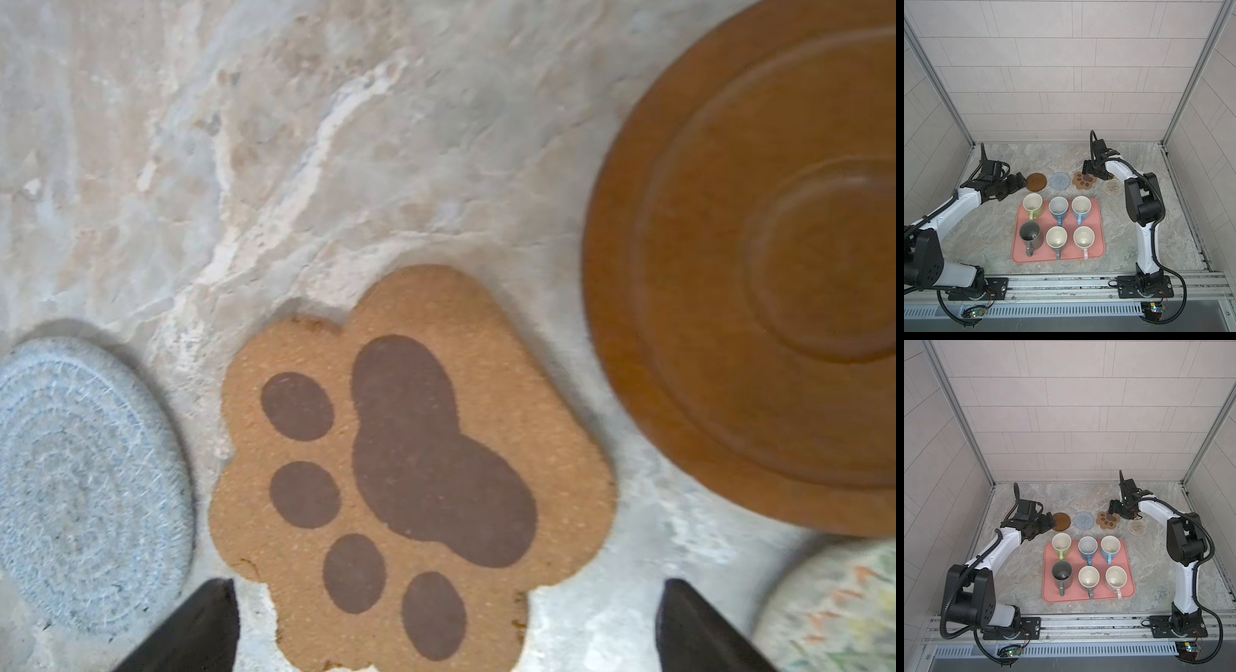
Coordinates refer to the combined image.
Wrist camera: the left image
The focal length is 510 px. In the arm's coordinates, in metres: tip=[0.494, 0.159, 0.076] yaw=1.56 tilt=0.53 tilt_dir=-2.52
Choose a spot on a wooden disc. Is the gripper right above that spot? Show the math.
Wooden disc: pixel (875, 253)
Where the gripper would land: (487, 504)
Offset right in the picture: about 0.085 m
Offset up in the picture: about 0.062 m
Picture right, in the arm's axes = (cos(yaw), sin(yaw)) = (cos(1.56), sin(1.56)) = (0.011, 1.000)
Picture up, in the arm's axes = (-sin(yaw), cos(yaw)) = (-1.000, 0.011)
Move = offset right * picture right + offset up * picture up = 0.085 * (0.011, 1.000) + 0.062 * (-1.000, 0.011) = (-0.061, 0.086) m
Target = tip + move = (0.494, 0.159) + (-0.061, 0.086) = (0.433, 0.245) m
Length of the move = sqrt((-0.061)^2 + 0.086^2) = 0.105 m
Lined up (within 0.02 m)? 0.105 >= 0.02, so no
